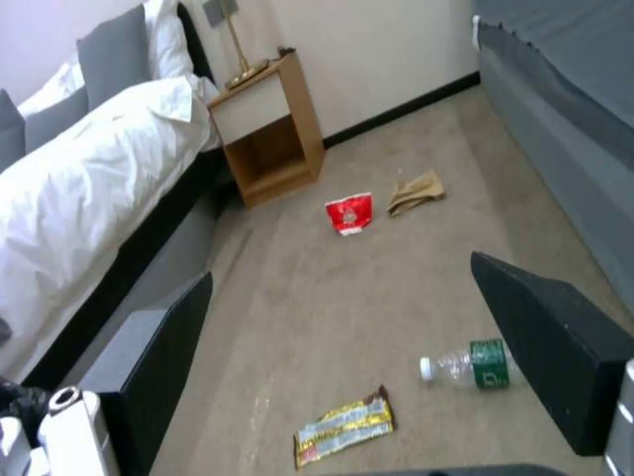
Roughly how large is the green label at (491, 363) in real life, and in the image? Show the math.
Actual span ≈ 5.2 cm
Opposite edges: (473, 367), (505, 361)
Span in the image = √((505 - 473)² + (367 - 361)²) = 33 px
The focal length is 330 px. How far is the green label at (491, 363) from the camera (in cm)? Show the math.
Depth = focal length × actual span / span in the image = 330 × 5.2 / 33 = 52.0 cm
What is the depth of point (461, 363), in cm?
58.3
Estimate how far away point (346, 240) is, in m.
1.100
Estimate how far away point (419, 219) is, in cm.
101.1
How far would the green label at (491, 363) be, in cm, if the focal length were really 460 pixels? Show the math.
Depth = focal length × actual span / span in the image = 460 × 5.2 / 33 = 72.5 cm
